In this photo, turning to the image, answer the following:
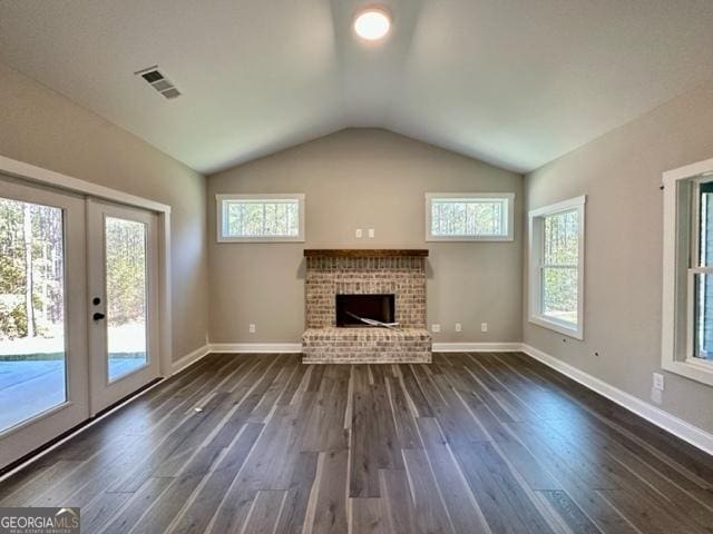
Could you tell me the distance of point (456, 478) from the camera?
196 cm

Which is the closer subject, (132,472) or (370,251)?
(132,472)

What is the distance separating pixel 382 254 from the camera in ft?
15.0

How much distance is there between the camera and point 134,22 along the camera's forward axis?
6.64ft

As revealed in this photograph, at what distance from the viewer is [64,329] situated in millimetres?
2490

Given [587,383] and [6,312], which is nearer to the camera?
[6,312]

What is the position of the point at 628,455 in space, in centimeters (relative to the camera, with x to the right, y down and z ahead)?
(183, 127, 220)

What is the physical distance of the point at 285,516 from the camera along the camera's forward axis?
1671mm

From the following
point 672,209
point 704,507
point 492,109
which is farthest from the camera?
point 492,109

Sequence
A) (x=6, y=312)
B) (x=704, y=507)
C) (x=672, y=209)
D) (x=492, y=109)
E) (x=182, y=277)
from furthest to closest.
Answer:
(x=182, y=277), (x=492, y=109), (x=672, y=209), (x=6, y=312), (x=704, y=507)

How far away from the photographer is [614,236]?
311 centimetres

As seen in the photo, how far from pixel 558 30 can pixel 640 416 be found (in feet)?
10.1

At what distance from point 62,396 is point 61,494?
923 mm

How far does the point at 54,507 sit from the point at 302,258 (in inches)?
136

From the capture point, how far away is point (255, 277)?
479 cm

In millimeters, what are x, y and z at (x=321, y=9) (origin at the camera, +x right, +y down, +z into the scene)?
(-256, -1881, 2383)

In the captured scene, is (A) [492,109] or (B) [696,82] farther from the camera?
(A) [492,109]

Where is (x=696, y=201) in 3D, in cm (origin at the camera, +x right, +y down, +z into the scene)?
(255, -49, 245)

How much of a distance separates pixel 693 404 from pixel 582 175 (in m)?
2.32

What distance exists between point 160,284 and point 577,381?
4766 millimetres

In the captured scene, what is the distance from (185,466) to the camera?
209 centimetres

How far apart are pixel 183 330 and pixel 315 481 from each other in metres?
2.99

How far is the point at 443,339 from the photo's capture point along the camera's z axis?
4.80 m
